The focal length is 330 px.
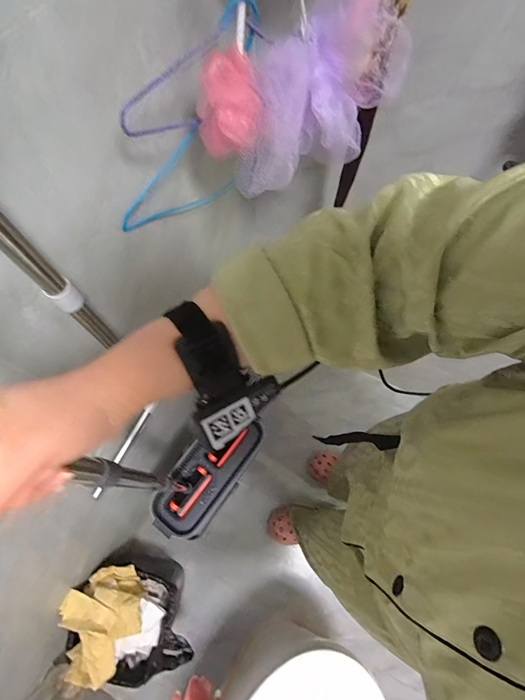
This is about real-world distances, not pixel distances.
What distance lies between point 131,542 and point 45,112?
1230mm

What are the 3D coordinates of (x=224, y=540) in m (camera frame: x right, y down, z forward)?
(-0.136, 0.675, 1.187)

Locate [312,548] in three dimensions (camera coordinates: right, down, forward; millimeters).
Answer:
(110, 435, 732)

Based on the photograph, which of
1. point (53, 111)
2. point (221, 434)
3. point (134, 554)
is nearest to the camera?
point (221, 434)

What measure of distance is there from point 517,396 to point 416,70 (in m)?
0.494

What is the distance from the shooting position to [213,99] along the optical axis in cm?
34.9

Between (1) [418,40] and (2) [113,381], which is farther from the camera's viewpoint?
(1) [418,40]

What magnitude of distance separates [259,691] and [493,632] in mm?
699

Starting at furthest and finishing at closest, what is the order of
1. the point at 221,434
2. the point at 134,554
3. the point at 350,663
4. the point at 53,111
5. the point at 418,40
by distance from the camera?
the point at 134,554
the point at 350,663
the point at 418,40
the point at 53,111
the point at 221,434

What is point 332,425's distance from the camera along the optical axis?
134.7 centimetres

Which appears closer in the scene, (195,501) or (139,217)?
(139,217)

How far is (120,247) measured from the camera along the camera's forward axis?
1.457 feet

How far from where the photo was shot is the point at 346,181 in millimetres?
586

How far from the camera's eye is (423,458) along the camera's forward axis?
249 millimetres

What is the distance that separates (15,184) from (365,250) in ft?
0.957

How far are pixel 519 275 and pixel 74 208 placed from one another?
0.384 m

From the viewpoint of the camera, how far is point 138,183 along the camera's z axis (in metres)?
0.426

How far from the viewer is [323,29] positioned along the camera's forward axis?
33.3 cm

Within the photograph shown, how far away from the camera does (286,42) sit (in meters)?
0.328

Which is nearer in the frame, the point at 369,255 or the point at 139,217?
the point at 369,255

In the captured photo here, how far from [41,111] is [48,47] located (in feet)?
0.143

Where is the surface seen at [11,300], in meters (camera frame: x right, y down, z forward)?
(-0.242, -0.047, 0.322)

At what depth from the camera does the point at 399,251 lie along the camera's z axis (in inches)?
8.14
